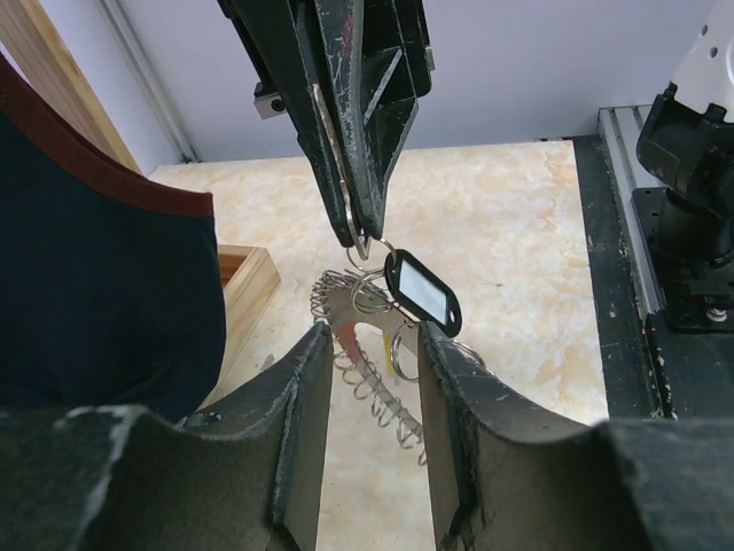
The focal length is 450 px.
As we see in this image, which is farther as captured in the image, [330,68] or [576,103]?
[576,103]

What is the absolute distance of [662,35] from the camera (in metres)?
0.567

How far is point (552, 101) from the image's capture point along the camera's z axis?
2.143 feet

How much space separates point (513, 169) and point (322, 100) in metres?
0.500

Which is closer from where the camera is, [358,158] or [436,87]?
[358,158]

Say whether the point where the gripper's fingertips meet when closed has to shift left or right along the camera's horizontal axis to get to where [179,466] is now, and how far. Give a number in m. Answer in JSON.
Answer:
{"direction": "left", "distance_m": 0.019}

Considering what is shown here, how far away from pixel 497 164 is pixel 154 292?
462mm

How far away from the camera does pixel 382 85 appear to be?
0.164 meters

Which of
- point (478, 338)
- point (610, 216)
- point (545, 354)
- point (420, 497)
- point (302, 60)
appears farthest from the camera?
point (610, 216)

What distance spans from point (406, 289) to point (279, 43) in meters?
0.087

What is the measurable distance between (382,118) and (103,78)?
0.732m

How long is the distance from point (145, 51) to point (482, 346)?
29.24 inches

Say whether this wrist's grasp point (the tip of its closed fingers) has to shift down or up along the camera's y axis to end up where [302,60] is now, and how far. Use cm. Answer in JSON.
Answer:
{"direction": "up", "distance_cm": 8.4}

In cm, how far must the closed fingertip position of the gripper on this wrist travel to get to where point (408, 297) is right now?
1.7

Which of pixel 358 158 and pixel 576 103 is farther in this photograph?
pixel 576 103

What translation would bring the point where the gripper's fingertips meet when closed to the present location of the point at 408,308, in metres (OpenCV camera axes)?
(0.012, -0.008, 0.007)

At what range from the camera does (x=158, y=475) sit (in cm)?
3.8

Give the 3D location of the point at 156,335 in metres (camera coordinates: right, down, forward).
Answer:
(-0.160, 0.044, 0.329)

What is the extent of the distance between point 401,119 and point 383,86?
0.018 metres

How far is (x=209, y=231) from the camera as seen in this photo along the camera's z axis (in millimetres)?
325

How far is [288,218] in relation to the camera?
60.8 centimetres

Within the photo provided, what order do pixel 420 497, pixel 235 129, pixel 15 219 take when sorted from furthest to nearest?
pixel 235 129
pixel 420 497
pixel 15 219

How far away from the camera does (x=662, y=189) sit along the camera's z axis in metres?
0.482

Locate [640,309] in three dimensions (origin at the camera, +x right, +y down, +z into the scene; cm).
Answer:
(24.4, 3.0, 40.5)

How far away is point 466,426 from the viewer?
7.1cm

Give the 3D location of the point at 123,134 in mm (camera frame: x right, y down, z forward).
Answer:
(-422, -239, 751)

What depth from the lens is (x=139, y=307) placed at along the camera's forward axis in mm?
303
